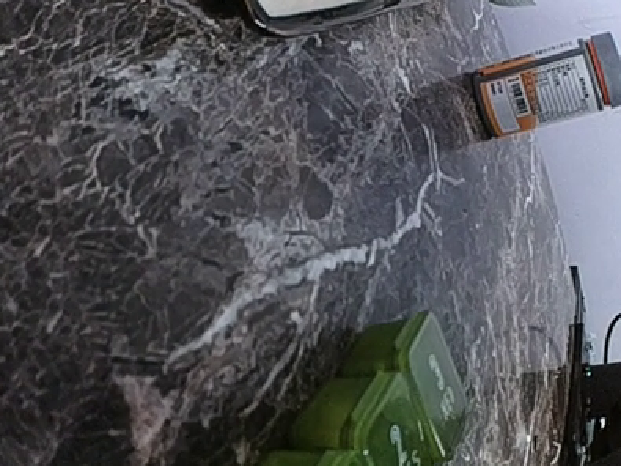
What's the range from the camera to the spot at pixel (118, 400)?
approx. 0.092 m
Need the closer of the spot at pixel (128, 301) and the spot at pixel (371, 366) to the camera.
the spot at pixel (128, 301)
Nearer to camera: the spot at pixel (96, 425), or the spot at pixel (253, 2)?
the spot at pixel (96, 425)
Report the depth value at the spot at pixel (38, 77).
approx. 0.089 m
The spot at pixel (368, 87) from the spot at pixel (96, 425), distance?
approx. 0.166 m
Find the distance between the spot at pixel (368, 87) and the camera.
approx. 0.210 m
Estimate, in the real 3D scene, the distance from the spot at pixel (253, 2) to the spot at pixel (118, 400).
approx. 0.093 m
